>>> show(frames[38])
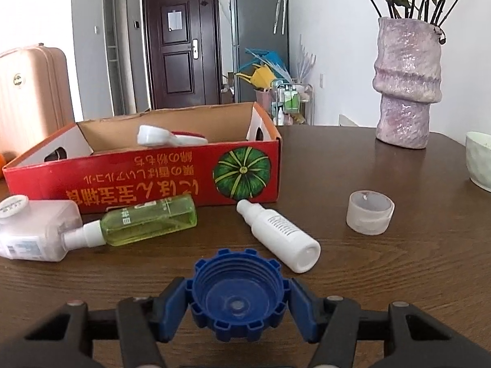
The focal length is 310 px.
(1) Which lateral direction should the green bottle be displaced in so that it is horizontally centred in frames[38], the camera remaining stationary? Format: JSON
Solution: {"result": "right"}
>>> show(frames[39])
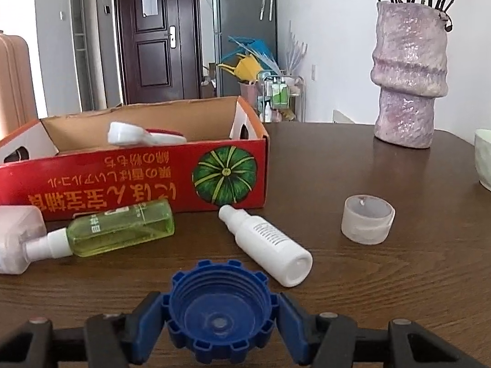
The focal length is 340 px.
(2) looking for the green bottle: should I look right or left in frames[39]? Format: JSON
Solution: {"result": "left"}
